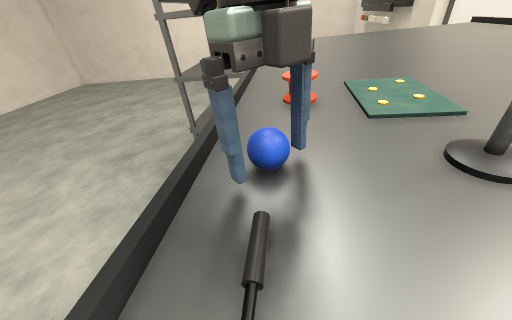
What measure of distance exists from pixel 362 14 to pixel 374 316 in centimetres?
347.7

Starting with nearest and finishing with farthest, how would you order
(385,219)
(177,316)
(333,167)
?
(177,316)
(385,219)
(333,167)

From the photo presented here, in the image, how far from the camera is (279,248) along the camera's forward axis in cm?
17.5

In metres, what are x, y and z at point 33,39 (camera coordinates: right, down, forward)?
(-4.490, -2.432, 4.290)

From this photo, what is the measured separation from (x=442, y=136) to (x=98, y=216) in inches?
71.56

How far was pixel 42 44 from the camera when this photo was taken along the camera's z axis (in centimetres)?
444.5

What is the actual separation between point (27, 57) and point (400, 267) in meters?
6.476

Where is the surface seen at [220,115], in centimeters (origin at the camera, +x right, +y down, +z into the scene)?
(-2.9, -3.7, 17.6)

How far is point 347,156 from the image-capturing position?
26.9cm

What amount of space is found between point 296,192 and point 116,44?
19.695 feet

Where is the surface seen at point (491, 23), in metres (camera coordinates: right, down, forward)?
(1.147, -0.665, 1.036)

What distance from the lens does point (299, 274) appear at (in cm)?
15.6

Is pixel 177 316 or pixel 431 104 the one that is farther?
pixel 431 104

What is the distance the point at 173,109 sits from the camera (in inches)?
121.74

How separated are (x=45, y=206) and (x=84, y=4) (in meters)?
4.807

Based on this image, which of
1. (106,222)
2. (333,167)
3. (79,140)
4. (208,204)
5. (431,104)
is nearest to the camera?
(208,204)

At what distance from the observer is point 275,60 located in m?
0.154

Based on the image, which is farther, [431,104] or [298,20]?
[431,104]

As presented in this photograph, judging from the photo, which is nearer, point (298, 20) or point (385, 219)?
point (298, 20)

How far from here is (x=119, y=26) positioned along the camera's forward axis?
445.3 centimetres

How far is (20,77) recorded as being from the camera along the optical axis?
4.080 meters

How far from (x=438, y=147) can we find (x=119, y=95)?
16.058 ft

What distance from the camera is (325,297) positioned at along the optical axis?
14.2 cm
